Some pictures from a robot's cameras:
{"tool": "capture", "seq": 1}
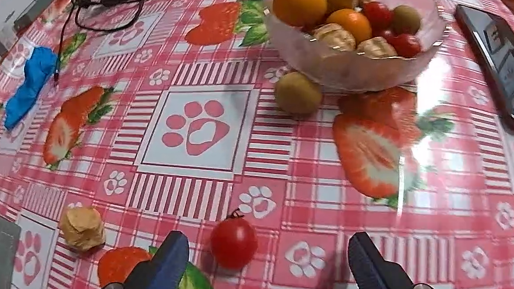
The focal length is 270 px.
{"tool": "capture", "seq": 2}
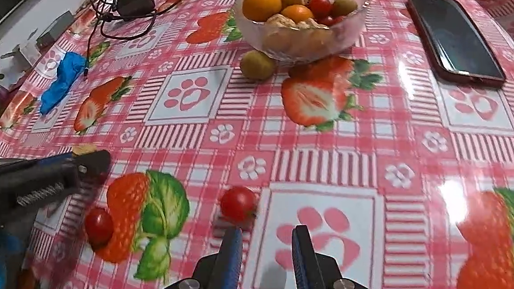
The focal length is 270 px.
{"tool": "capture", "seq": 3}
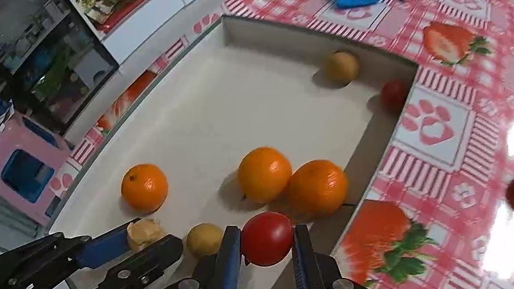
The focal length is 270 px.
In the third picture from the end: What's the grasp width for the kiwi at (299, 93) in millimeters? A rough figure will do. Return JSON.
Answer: {"result_mm": 30}
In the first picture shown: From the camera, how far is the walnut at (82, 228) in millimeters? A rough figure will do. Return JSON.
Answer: {"result_mm": 128}
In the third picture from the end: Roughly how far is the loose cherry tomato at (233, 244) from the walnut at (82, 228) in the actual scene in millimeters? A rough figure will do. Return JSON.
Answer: {"result_mm": 91}
